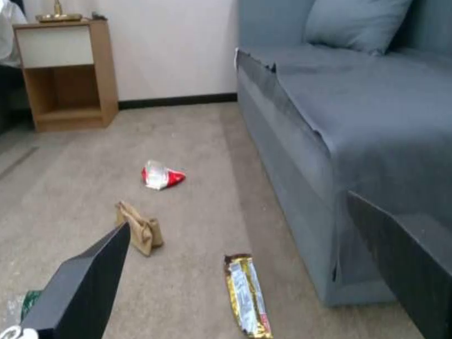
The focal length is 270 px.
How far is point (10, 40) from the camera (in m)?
1.31
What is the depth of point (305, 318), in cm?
54.3
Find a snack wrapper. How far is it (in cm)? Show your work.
Position in the image: (247, 300)
Endpoints: (231, 304), (262, 296)
Span in pixels = √((262 - 231)² + (304 - 296)²) = 32 px
Actual span ≈ 6.7 cm
Depth = focal length · actual span / span in pixels = 270 · 6.7 / 32 = 56.5 cm
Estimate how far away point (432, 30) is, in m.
0.98
